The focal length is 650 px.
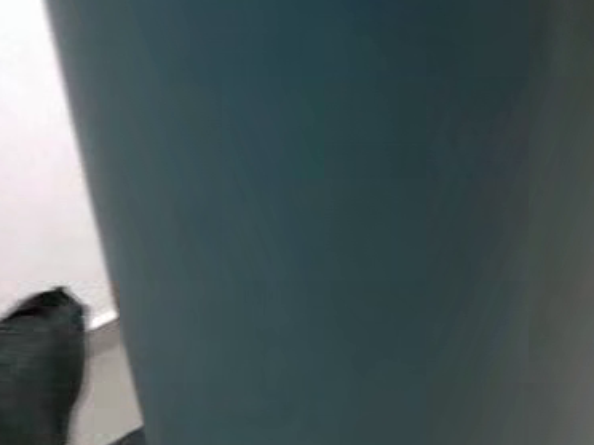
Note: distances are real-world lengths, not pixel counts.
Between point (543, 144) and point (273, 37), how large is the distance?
0.02 m

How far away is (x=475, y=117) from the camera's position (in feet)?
0.18

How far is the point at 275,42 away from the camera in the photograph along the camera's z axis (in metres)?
0.05

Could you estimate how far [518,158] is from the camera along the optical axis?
0.05m

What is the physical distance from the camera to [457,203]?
0.05m

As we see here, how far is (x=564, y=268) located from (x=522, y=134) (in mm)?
11

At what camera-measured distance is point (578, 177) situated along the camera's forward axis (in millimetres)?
54

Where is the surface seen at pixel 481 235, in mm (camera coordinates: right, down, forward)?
(14, 1, 51)

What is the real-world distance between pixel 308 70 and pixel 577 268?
2.5 centimetres

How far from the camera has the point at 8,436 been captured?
71 millimetres

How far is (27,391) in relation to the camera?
7.7 centimetres

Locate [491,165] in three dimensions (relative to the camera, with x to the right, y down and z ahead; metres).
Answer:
(0.015, -0.005, 0.054)

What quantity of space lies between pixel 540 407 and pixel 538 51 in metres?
0.03

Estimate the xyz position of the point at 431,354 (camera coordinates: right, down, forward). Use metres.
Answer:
(0.010, 0.010, 0.051)

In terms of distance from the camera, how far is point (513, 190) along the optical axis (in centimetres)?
5.4

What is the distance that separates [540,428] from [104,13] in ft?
0.16

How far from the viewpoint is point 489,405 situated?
2.05 inches
